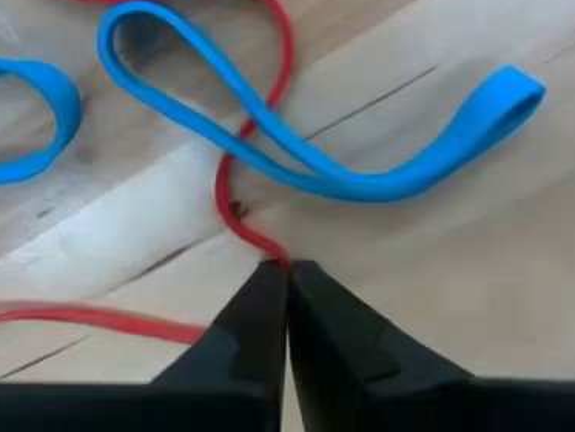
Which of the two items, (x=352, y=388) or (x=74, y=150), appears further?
(x=74, y=150)

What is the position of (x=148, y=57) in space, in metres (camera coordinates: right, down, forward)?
(-0.024, -0.028, 0.084)

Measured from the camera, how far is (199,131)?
88 mm

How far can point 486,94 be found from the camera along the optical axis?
84 mm

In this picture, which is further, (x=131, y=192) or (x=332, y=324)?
(x=131, y=192)

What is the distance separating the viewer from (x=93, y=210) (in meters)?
0.100

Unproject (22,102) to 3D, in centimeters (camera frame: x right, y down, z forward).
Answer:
(-5.0, -2.1, 8.8)

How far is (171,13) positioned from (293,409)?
0.099 metres

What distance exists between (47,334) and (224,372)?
7.9 cm

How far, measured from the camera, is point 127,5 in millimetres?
77

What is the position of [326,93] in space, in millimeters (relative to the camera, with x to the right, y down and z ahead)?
(7, -21, 87)

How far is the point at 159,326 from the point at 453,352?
0.068 m

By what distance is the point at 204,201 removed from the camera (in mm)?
99

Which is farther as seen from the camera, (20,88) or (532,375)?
(532,375)

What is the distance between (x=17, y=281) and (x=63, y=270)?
12 mm

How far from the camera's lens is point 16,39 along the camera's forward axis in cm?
8.2

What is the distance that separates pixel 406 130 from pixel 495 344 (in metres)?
0.057

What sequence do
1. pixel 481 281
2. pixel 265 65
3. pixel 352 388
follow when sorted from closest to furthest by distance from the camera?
pixel 352 388, pixel 265 65, pixel 481 281

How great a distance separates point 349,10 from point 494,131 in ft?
0.102

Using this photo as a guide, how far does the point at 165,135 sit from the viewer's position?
9.1 cm

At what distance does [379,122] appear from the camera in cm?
9.0

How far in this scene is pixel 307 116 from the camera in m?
0.090

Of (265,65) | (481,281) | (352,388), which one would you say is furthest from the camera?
(481,281)
